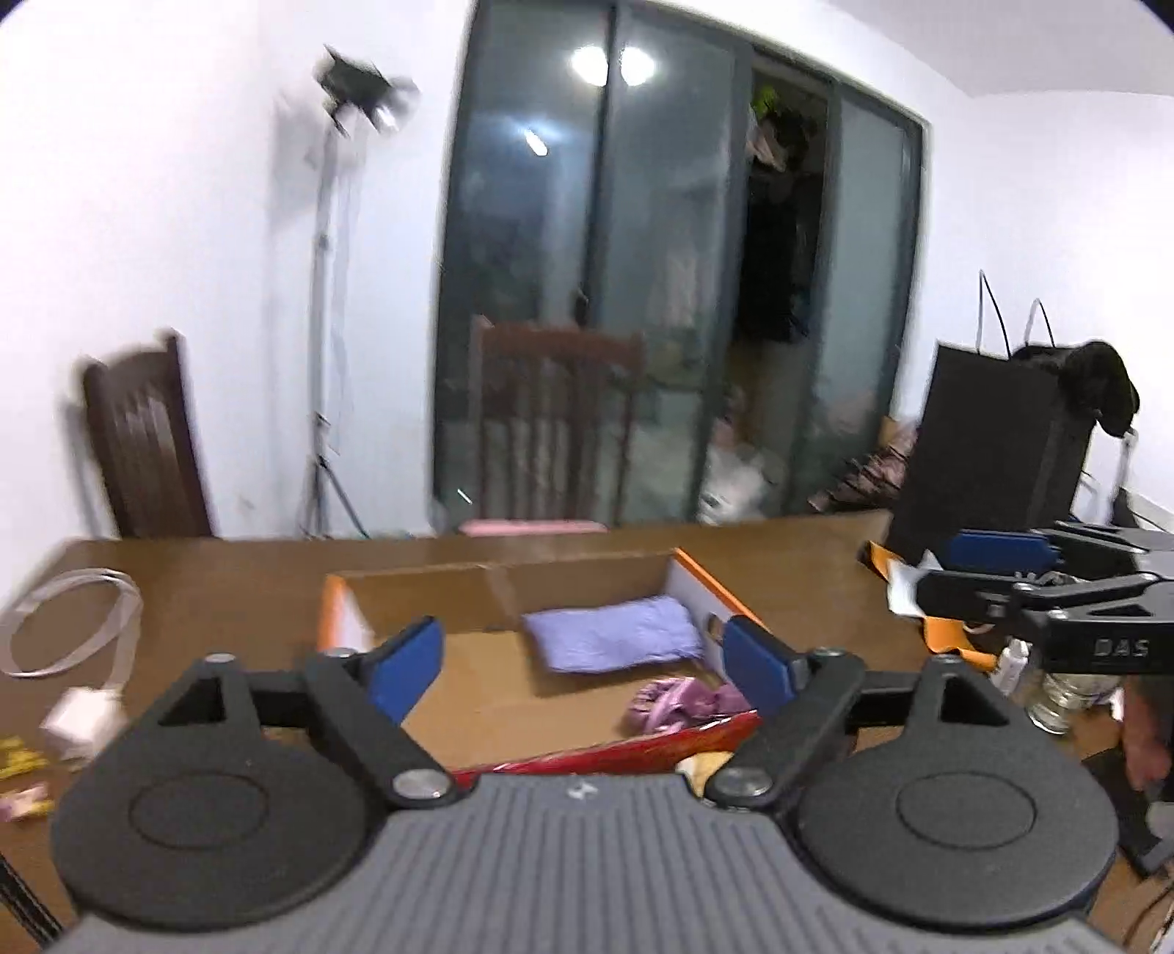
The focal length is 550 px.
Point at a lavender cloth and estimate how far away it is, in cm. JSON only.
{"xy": [642, 630], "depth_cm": 46.4}
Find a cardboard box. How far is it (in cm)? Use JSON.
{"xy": [495, 707], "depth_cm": 40.2}
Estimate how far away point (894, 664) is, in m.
0.48
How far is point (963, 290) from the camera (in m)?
2.24
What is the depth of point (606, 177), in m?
1.84
